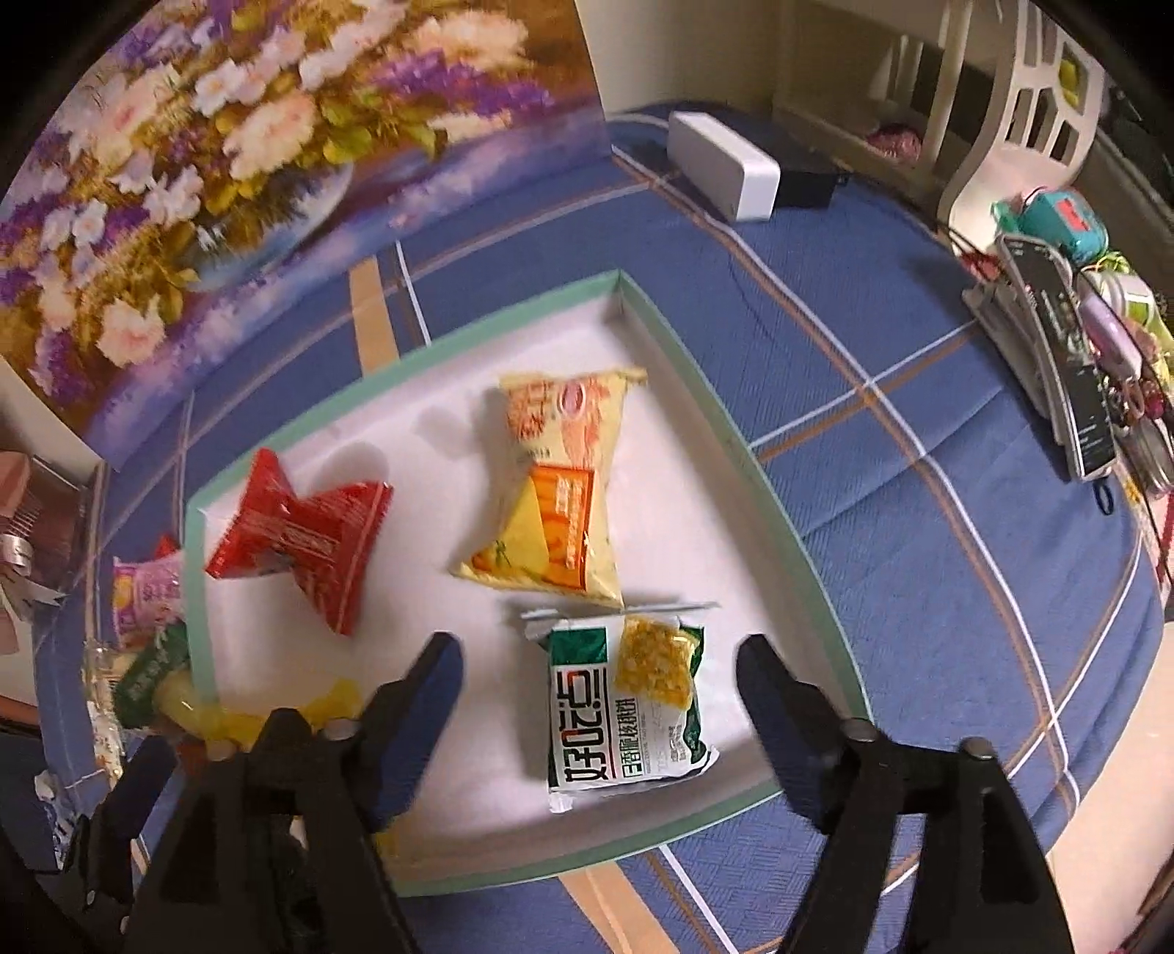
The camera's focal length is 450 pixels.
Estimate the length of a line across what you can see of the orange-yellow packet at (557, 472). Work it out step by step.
Actual size: about 8.2 cm
Edge pixels: (538, 589), (573, 376)
Size in pixels = sqrt((573 - 538)^2 + (589 - 376)^2) = 216 px
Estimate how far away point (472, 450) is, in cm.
21.0
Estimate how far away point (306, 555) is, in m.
0.164
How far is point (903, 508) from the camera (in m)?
0.175
